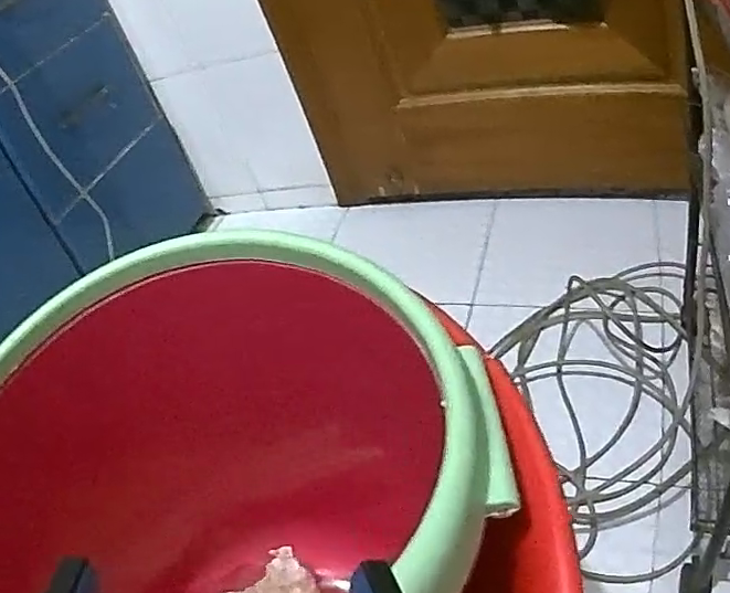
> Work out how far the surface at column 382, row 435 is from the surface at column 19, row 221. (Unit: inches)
33.1
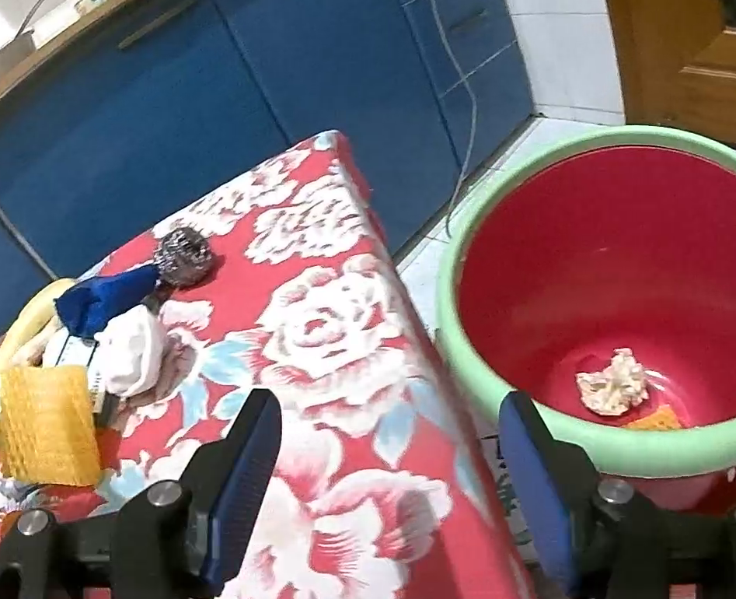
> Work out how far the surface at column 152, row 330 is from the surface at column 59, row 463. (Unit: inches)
4.3
